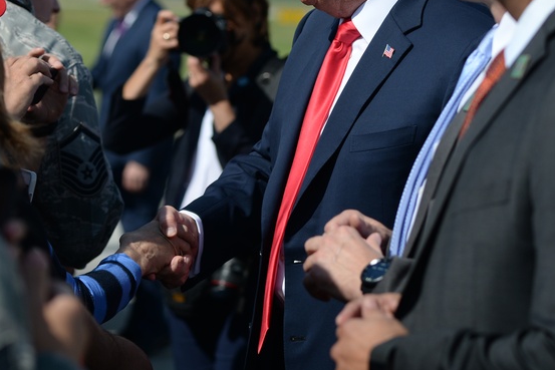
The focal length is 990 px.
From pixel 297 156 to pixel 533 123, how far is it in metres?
1.51

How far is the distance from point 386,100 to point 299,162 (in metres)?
0.33

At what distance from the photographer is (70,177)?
8.90 ft

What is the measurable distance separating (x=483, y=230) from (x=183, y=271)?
153cm

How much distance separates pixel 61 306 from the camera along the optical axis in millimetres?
1292

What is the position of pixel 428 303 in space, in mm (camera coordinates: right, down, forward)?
(248, 194, 1640)

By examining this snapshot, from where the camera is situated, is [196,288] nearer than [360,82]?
No

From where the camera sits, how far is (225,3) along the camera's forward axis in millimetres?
4992

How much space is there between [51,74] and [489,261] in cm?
142

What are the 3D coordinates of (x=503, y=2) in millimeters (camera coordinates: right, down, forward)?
(403, -325, 1747)

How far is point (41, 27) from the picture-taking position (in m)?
2.77

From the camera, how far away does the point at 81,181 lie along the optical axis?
8.96 ft

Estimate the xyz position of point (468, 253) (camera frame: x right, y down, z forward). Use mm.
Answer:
(300, 107, 1561)

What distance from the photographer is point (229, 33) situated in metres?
4.89

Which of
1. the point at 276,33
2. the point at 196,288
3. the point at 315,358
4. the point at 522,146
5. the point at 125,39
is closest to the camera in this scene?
the point at 522,146

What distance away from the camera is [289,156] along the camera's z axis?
297cm

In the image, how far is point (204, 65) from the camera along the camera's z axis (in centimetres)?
472

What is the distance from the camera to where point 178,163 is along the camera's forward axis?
504 centimetres

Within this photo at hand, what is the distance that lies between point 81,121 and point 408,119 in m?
0.92

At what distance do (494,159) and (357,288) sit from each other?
574 mm

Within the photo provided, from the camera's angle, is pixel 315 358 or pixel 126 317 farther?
pixel 126 317

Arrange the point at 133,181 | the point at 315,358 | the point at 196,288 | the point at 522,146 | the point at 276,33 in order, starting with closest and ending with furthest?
the point at 522,146
the point at 315,358
the point at 196,288
the point at 133,181
the point at 276,33

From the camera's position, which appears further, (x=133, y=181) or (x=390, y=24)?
(x=133, y=181)
